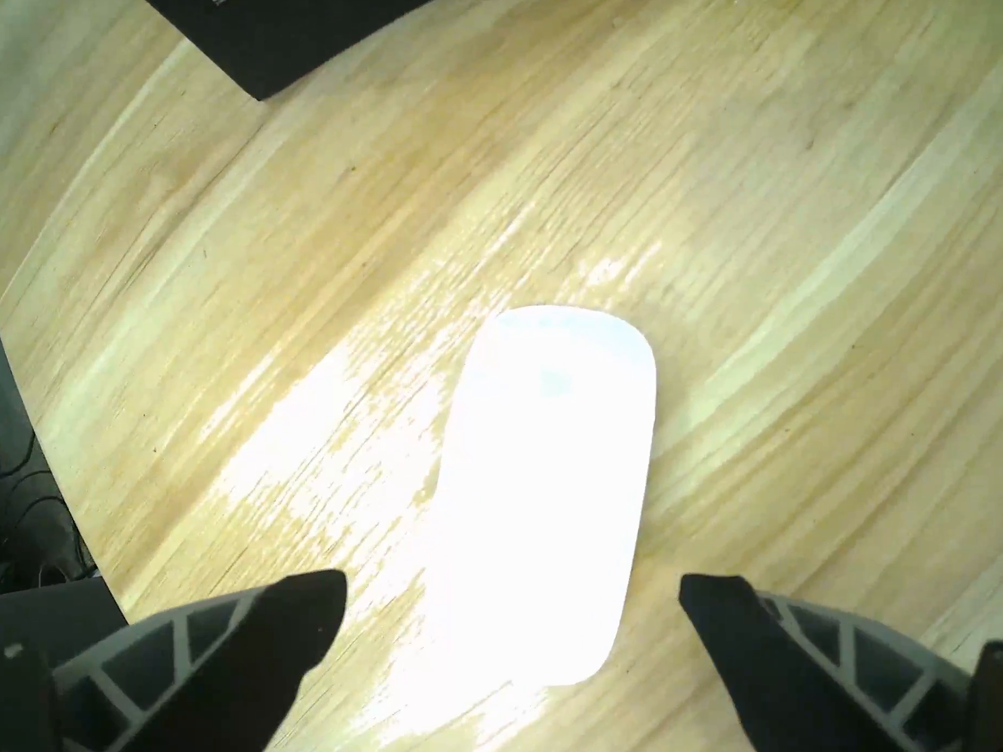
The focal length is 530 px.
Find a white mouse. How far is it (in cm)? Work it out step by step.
Position in the image: (548, 433)
Opposite edges: (506, 677), (572, 308)
Apparent size = sqrt((572 - 506)**2 + (677 - 308)**2) = 375 px
Actual size ~ 11.4 cm
Depth = focal length * actual size / apparent size = 530 * 11.4 / 375 = 16.1 cm
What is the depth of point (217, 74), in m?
0.197
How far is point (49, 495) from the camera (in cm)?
112.4
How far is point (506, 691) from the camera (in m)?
0.162
